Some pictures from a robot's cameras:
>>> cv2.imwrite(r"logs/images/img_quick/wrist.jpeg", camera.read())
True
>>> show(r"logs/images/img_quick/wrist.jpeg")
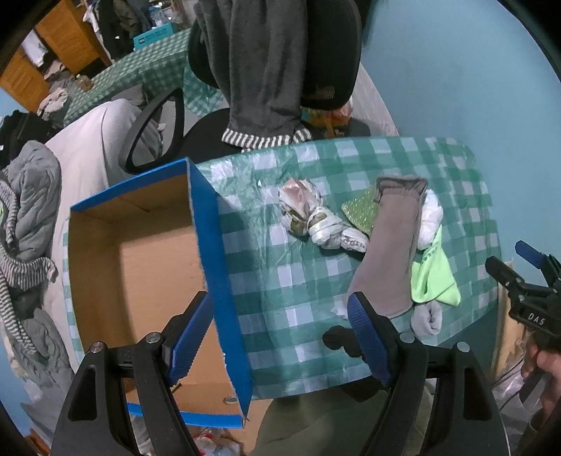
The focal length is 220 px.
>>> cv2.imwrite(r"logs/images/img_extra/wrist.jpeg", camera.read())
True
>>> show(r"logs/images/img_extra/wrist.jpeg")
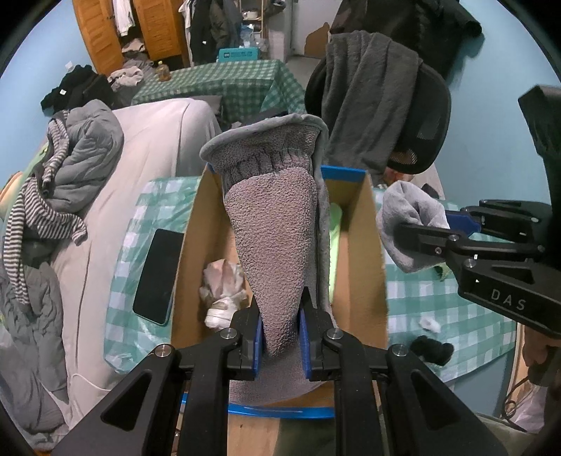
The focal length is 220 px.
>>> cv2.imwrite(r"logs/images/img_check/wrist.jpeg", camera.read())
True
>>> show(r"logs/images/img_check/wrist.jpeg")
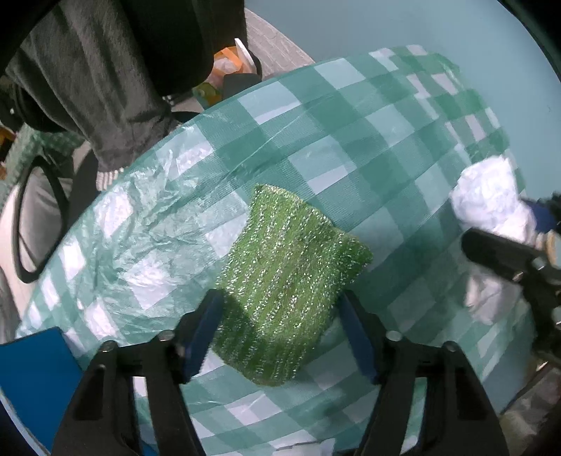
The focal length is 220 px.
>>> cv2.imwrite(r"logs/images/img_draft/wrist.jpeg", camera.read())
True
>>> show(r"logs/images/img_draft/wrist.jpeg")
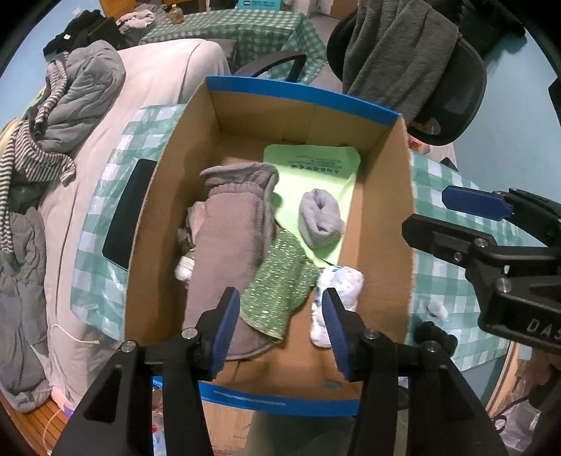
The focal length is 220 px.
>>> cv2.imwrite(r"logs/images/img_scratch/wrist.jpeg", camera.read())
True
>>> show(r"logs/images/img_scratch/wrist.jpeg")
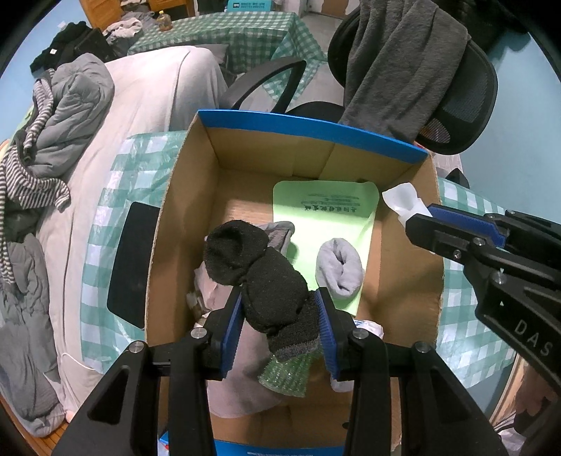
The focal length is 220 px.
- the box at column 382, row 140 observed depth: 0.166 m.
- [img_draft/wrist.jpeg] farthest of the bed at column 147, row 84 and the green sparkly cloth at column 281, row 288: The bed.
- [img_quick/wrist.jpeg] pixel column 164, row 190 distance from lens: 0.257 m.
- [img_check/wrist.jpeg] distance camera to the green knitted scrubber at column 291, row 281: 0.111 m.
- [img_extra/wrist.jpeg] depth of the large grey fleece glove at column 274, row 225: 0.097 m.
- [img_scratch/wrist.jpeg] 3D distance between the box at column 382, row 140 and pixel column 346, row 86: 0.466 m.
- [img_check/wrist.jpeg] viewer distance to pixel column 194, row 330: 0.074 m.
